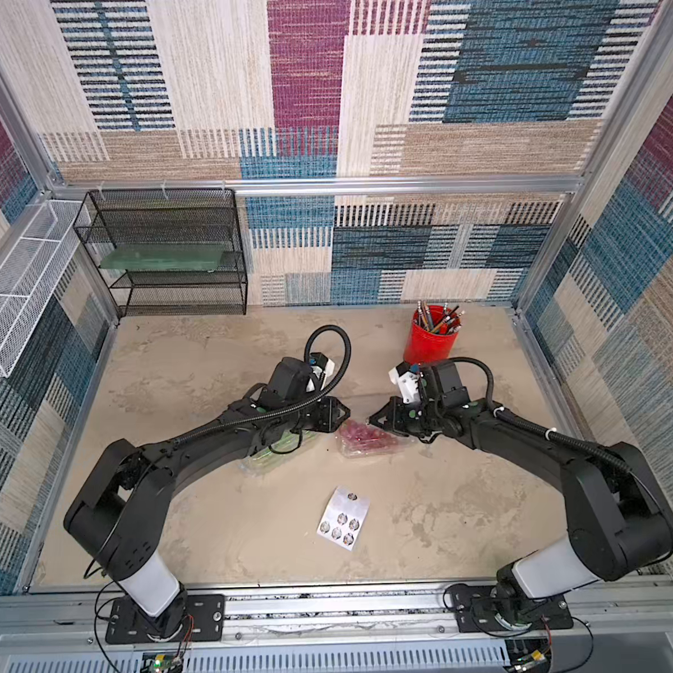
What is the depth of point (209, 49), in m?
0.76
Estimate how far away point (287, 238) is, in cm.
109.9
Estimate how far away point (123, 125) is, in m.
0.86
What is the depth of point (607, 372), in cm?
93.4
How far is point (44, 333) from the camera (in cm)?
94.3
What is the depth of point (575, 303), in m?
1.04
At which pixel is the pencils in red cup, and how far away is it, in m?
(450, 322), 0.985 m
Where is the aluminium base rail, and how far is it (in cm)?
(375, 630), 74.1 cm
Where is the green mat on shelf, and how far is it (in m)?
(129, 257), 0.993 m
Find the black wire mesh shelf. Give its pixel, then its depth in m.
(176, 253), 1.003 m
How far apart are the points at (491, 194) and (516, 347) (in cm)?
40.6
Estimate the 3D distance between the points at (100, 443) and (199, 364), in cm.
30.9
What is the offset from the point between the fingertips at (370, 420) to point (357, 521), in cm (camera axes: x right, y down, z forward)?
-3.7, 18.7, -6.9
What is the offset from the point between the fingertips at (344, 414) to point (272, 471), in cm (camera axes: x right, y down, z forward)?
-15.1, 13.4, 5.6
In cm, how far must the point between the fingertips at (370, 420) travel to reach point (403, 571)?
29.0
